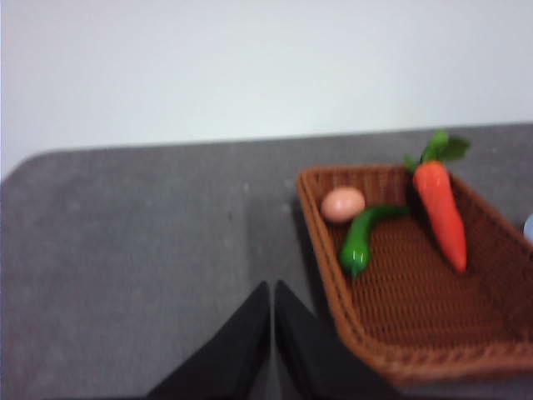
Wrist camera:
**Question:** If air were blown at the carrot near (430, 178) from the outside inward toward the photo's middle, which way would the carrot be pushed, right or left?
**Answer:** left

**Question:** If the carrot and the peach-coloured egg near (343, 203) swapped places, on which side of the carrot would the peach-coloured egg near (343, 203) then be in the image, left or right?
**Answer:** right

